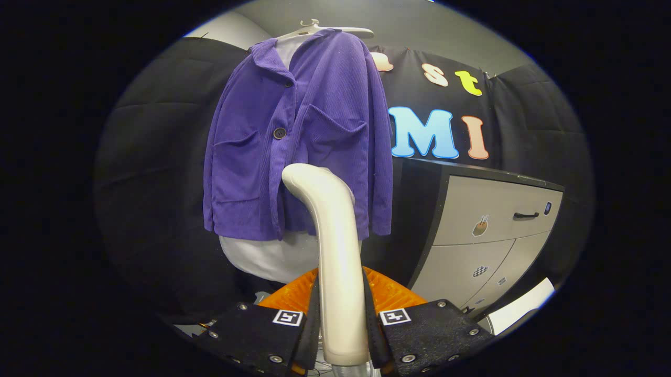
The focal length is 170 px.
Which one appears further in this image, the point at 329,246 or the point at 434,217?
the point at 434,217

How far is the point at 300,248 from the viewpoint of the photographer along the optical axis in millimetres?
287

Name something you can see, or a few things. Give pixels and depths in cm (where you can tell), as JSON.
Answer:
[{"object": "purple corduroy jacket", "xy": [299, 141], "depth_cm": 25.3}, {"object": "white hanger", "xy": [325, 29]}, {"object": "white garment", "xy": [272, 257], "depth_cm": 28.7}, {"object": "grey cabinet", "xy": [487, 230]}]

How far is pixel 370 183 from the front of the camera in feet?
0.99

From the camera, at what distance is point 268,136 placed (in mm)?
251

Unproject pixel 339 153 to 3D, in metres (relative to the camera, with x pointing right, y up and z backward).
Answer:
(-0.001, 0.076, -0.268)

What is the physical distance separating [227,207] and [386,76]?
1.03 m

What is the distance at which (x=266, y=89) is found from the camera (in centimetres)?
24.7

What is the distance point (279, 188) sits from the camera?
9.58 inches

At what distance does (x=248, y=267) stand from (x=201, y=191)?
2.149 ft

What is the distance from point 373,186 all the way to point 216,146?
1.089 feet

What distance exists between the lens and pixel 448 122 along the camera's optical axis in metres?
0.70

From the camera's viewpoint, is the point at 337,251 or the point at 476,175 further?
the point at 476,175

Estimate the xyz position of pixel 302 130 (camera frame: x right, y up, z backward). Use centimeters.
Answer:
(-6.0, 11.9, -25.2)

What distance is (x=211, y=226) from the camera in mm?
286

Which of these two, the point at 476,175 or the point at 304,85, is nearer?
the point at 476,175

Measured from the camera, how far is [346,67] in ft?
0.80

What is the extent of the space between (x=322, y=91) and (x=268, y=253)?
350 mm
